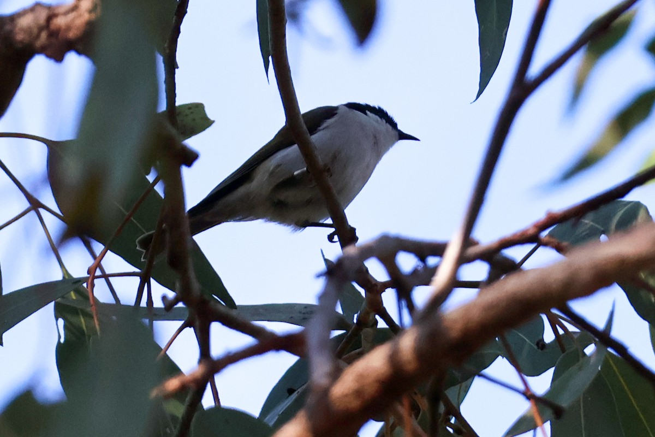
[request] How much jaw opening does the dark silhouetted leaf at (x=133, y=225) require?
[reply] 3.2cm, roughly.
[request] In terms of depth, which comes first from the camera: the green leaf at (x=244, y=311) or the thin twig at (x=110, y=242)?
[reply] Looks like the thin twig.
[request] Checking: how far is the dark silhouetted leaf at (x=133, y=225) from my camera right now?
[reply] Maybe 55.3cm.
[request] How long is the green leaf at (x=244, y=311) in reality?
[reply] around 13.3cm
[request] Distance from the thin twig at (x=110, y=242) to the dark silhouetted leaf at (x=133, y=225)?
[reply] Roughly 11.0cm in a straight line.
